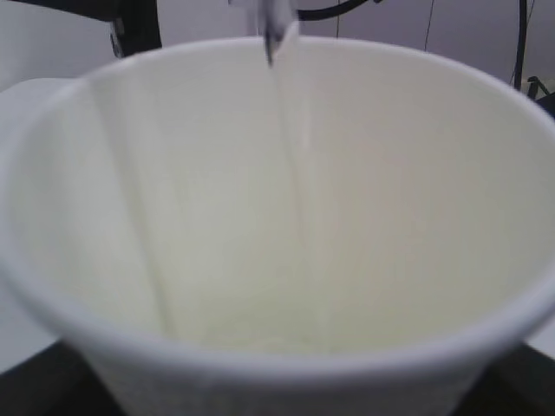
Question: How far is the spot at 50,54 from where the picture was taken (m)?
Answer: It's roughly 0.618 metres from the lens.

Question: how far between the spot at 50,54 and the spot at 17,62
Answer in m.
Answer: Around 0.045 metres.

Question: Tell me if the spot at 28,68 is beyond 0.47 metres from the camera. Write 1 for yes and 0 for no.
Answer: 1

Question: I want to know how far the spot at 17,62 is from the camera. Answer in m.
Answer: Around 0.594 metres.

